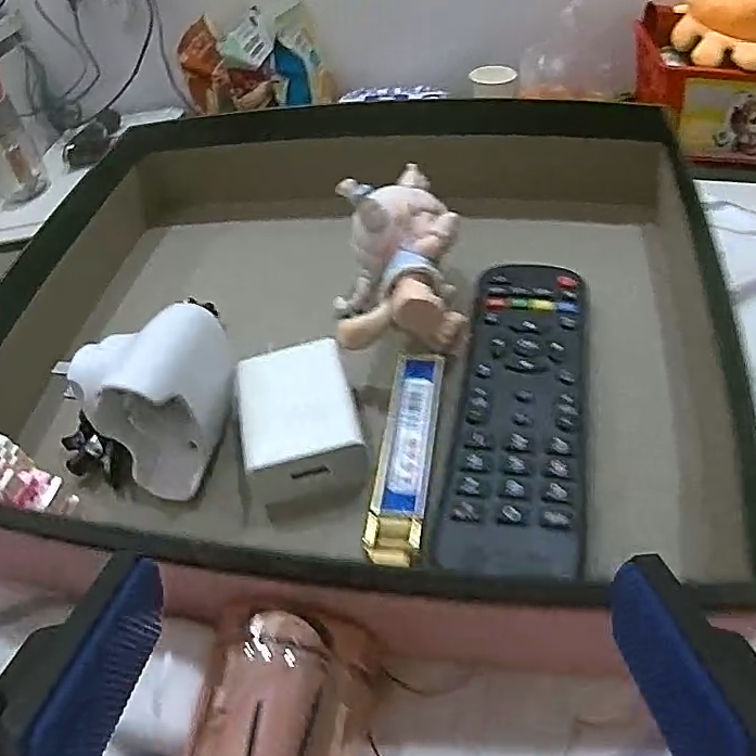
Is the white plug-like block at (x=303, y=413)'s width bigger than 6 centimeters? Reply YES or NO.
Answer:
NO
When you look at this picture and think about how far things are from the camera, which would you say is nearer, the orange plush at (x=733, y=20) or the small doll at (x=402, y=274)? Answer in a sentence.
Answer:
Comparing the orange plush at (x=733, y=20) and the small doll at (x=402, y=274), the smaller distance from the camera belongs to the small doll.
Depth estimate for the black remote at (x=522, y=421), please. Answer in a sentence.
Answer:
Seen from the camera, the black remote at (x=522, y=421) lies at a depth of 8.4 inches.
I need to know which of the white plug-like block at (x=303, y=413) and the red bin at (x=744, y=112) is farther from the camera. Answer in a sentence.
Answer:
Between the white plug-like block at (x=303, y=413) and the red bin at (x=744, y=112), the one lying at greater depth is the red bin.
